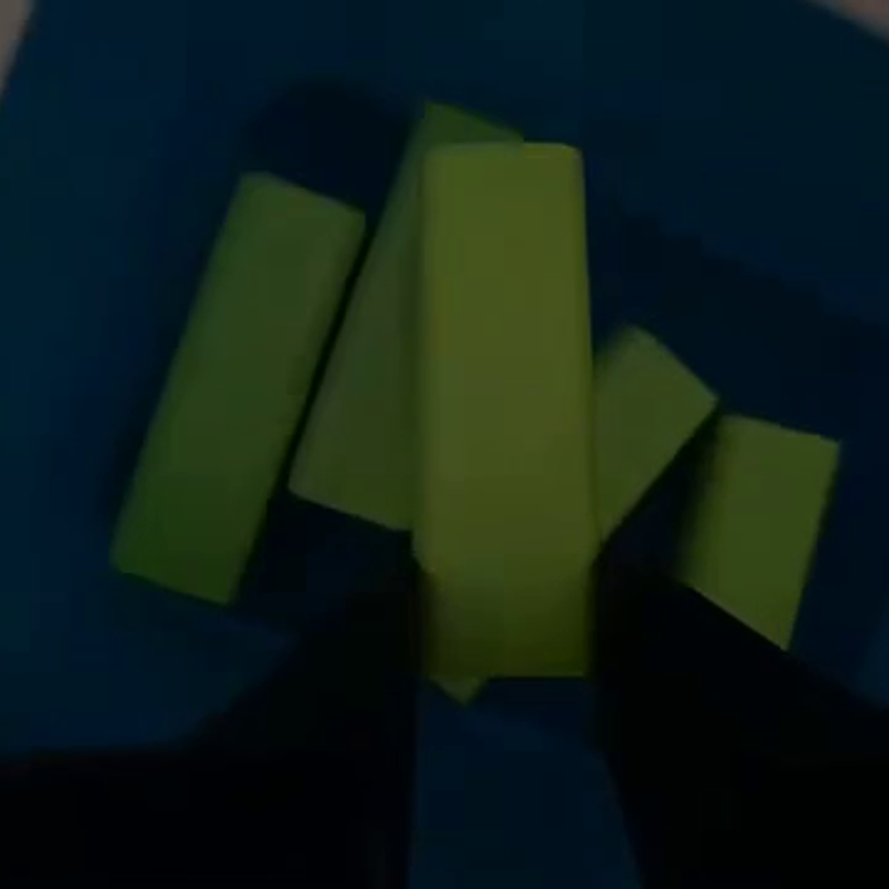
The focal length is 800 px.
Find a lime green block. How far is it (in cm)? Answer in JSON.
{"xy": [240, 379], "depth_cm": 13.6}
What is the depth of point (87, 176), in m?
0.16
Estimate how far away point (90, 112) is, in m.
0.16
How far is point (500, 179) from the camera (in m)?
0.12
